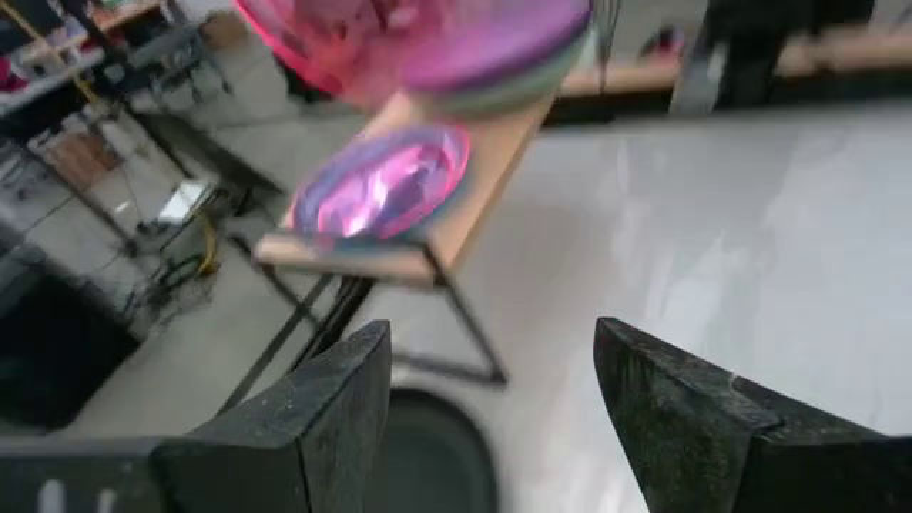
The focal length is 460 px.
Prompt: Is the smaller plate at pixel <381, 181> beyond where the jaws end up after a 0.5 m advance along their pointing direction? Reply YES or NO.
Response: NO

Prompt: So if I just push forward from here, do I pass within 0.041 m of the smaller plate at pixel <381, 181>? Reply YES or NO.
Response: NO

